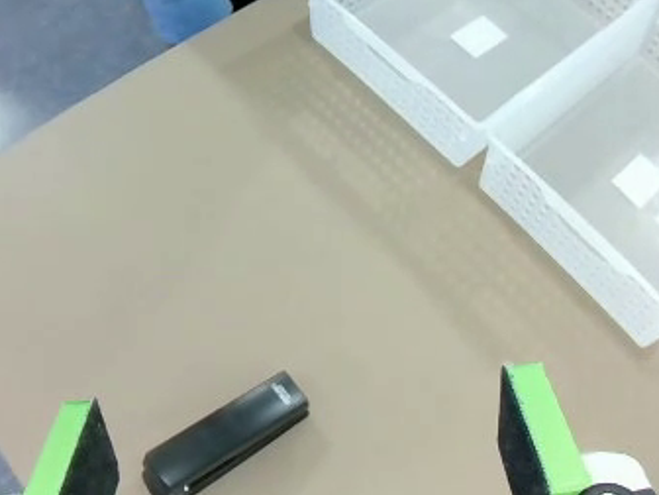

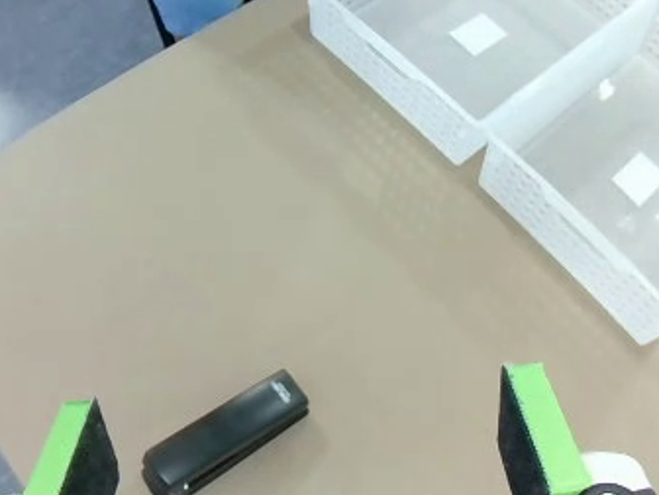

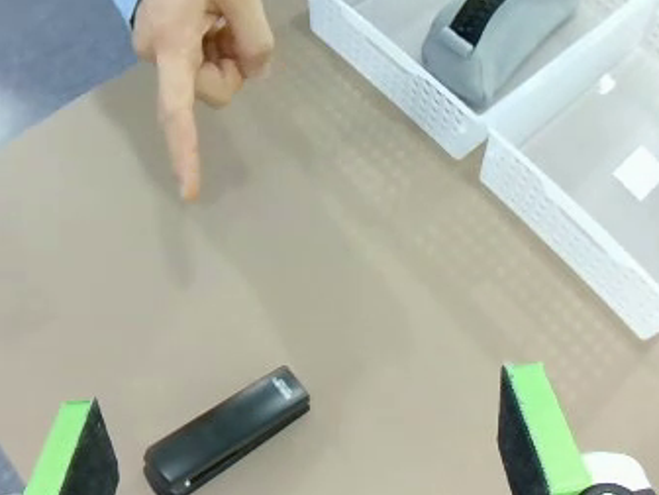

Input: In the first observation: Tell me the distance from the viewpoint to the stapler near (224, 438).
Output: 0.433 m
